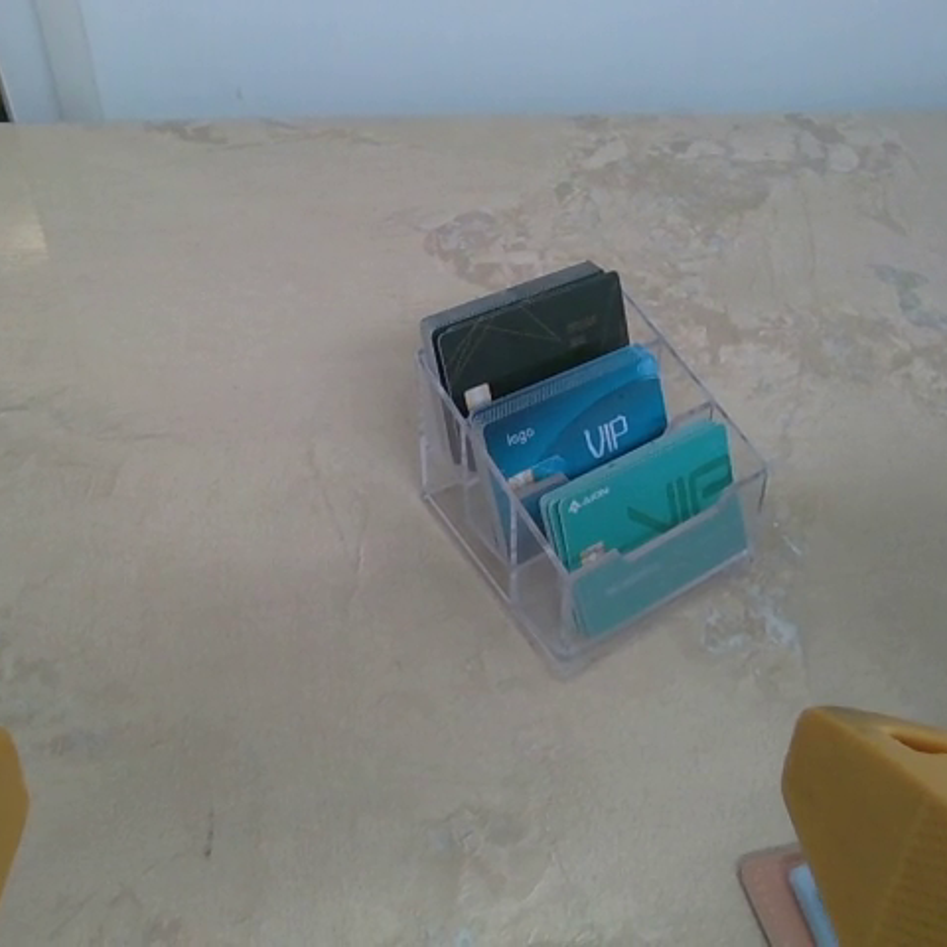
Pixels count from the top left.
In this photo, is the black VIP card @ x=500, y=344 on the left or the right side of the gripper? Format: JSON
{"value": "right"}
camera frame: the location of the black VIP card @ x=500, y=344 relative to the card holder @ x=575, y=612, as left/right, up/down, forward/back distances? Report lengths in inches. Positive means left and down and forward. Format: JSON
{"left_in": 1.0, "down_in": -3.9, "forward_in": 0.6}
